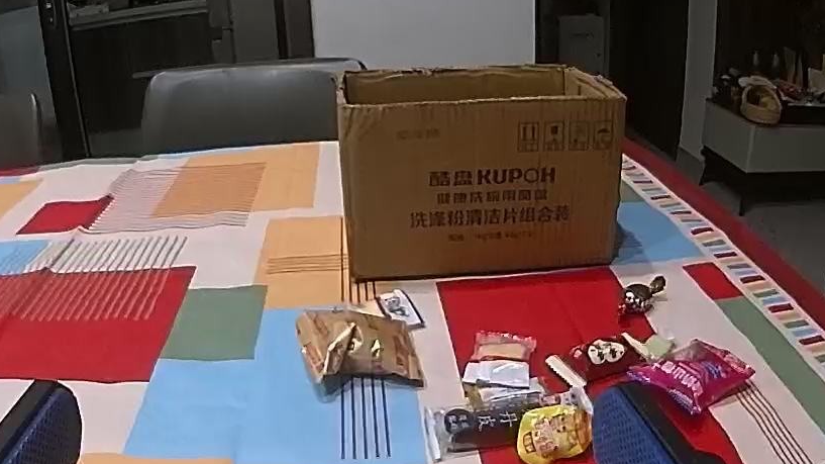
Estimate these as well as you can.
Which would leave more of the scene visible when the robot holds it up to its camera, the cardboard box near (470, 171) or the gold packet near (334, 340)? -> the gold packet
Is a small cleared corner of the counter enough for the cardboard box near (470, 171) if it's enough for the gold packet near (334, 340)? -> no
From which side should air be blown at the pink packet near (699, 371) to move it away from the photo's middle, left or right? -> left
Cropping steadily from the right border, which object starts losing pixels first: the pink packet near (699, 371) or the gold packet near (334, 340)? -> the pink packet
